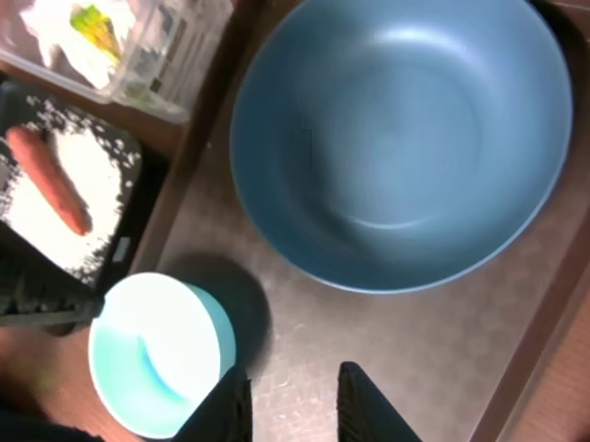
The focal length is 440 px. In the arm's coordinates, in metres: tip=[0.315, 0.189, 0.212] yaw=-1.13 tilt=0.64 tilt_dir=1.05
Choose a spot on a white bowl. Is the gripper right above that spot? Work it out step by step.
White bowl: at (159, 357)
Where the gripper would land: (412, 318)
Offset right in the image ~ -0.208 m
Offset up in the image ~ -0.041 m
Image right, in the arm's axes = (cos(yaw), sin(yaw)) = (cos(-1.13), sin(-1.13)) = (0.427, -0.904)
Image up, in the arm's axes = (-sin(yaw), cos(yaw)) = (0.904, 0.427)
Move = offset right * image right + offset up * image up = -0.208 * (0.427, -0.904) + (-0.041) * (0.904, 0.427) = (-0.126, 0.171) m
Goal = tip + move = (0.315, 0.189) + (-0.126, 0.171) = (0.189, 0.360) m
Length of the move = sqrt((-0.126)**2 + 0.171**2) = 0.212 m
Lined up (within 0.02 m)? 0.212 >= 0.02, so no
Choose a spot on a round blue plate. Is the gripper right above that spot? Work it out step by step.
Round blue plate: at (397, 135)
Where the gripper would land: (412, 318)
Offset right in the image ~ -0.007 m
Offset up in the image ~ 0.126 m
Image right, in the arm's axes = (cos(yaw), sin(yaw)) = (cos(-1.13), sin(-1.13)) = (0.427, -0.904)
Image up, in the arm's axes = (-sin(yaw), cos(yaw)) = (0.904, 0.427)
Move = offset right * image right + offset up * image up = -0.007 * (0.427, -0.904) + 0.126 * (0.904, 0.427) = (0.111, 0.060) m
Goal = tip + move = (0.315, 0.189) + (0.111, 0.060) = (0.426, 0.249) m
Length of the move = sqrt(0.111**2 + 0.060**2) = 0.126 m
Lined up (within 0.02 m)? 0.126 >= 0.02, so no
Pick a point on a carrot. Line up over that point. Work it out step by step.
Carrot: at (45, 175)
Where the gripper would land: (412, 318)
Offset right in the image ~ -0.325 m
Offset up in the image ~ 0.121 m
Image right, in the arm's axes = (cos(yaw), sin(yaw)) = (cos(-1.13), sin(-1.13)) = (0.427, -0.904)
Image up, in the arm's axes = (-sin(yaw), cos(yaw)) = (0.904, 0.427)
Move = offset right * image right + offset up * image up = -0.325 * (0.427, -0.904) + 0.121 * (0.904, 0.427) = (-0.029, 0.345) m
Goal = tip + move = (0.315, 0.189) + (-0.029, 0.345) = (0.286, 0.534) m
Length of the move = sqrt((-0.029)**2 + 0.345**2) = 0.346 m
Already lined up (within 0.02 m)? 0.346 >= 0.02, so no
